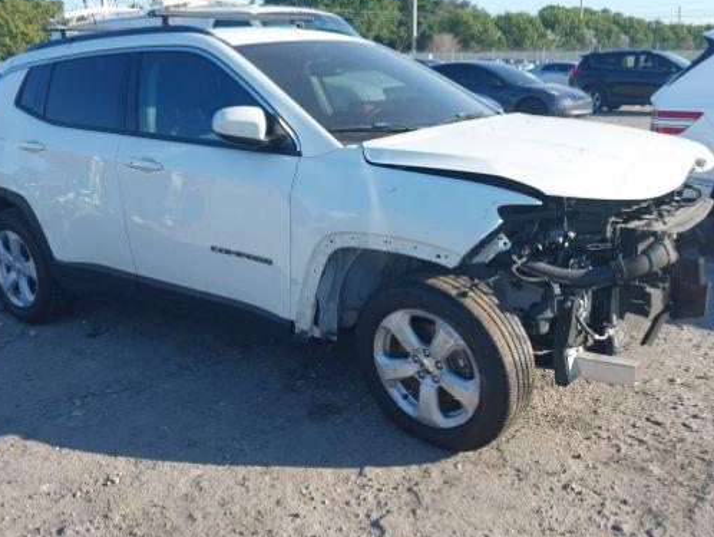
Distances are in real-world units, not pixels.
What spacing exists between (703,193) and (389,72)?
1.85 meters

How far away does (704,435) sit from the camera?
3898 mm

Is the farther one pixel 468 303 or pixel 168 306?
pixel 168 306

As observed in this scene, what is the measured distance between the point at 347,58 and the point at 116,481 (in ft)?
8.59

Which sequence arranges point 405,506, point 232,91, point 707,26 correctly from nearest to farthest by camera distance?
1. point 405,506
2. point 232,91
3. point 707,26

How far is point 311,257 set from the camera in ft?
12.8

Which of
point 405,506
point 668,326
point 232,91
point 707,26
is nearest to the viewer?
point 405,506

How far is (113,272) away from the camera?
194 inches

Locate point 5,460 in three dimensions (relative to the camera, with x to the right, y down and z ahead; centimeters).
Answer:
(-164, 89, 381)

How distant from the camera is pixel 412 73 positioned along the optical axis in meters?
4.96

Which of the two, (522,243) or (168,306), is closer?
(522,243)

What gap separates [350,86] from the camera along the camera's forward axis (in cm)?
447

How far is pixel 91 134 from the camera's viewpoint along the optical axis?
489cm

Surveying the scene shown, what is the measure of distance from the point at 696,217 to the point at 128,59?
3.19 metres

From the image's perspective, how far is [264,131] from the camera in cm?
392

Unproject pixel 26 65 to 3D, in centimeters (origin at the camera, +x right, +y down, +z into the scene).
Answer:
(-220, -135, 546)

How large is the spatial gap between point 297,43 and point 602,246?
6.72ft

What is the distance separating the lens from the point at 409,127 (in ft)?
14.0

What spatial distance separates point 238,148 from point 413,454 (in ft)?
5.64

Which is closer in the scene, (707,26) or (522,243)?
(522,243)

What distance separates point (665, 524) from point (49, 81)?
4.36m

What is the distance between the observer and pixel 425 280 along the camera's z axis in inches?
142

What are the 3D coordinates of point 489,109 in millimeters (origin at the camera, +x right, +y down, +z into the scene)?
(776, -928, 4914)
